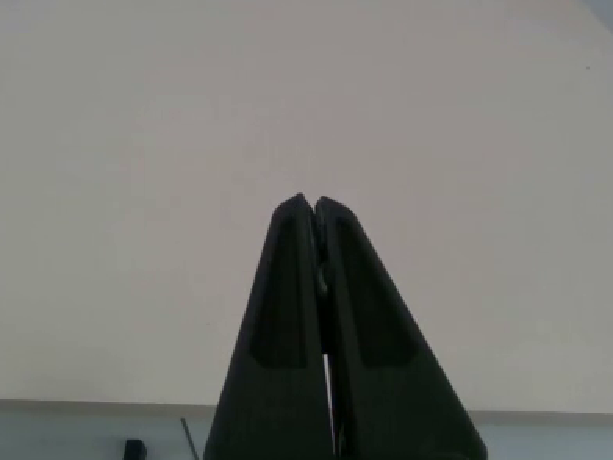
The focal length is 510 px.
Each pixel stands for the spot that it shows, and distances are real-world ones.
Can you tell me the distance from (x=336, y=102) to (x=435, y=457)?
42.5 cm

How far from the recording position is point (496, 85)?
487 mm

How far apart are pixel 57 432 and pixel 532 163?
0.389 m

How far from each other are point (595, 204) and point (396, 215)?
148 millimetres

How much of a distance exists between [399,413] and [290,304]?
25 millimetres

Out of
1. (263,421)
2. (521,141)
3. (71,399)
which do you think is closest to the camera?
(263,421)

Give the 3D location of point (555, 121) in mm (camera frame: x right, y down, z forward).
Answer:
(215, -94, 452)

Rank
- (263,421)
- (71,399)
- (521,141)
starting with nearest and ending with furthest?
1. (263,421)
2. (71,399)
3. (521,141)

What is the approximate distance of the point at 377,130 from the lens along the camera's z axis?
43.5cm

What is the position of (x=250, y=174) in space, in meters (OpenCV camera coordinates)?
(-0.044, -0.043, 0.396)

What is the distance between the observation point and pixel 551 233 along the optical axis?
36.5 cm

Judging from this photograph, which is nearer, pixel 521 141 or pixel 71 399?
pixel 71 399

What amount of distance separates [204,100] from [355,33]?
192 mm

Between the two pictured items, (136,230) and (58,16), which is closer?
(136,230)

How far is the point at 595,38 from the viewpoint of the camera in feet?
1.819

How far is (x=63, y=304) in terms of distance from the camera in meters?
0.314

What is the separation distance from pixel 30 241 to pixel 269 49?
0.986 ft

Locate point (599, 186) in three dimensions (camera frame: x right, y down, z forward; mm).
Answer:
(221, -33, 398)

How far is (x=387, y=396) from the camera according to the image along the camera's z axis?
0.229 feet

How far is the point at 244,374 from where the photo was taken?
0.239ft

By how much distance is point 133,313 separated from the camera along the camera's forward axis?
1.020ft

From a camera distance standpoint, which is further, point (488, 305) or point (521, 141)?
point (521, 141)

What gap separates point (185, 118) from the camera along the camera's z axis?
440 millimetres
